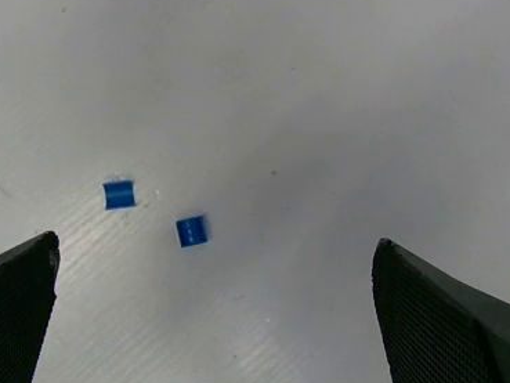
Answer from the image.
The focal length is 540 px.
Panning which way, left or right, would be sensible if you want the small blue lego at (118, 191) centred in the shot?
left
The small blue lego at (118, 191) would linger in the frame longest under a pan in which direction, right or left?
left
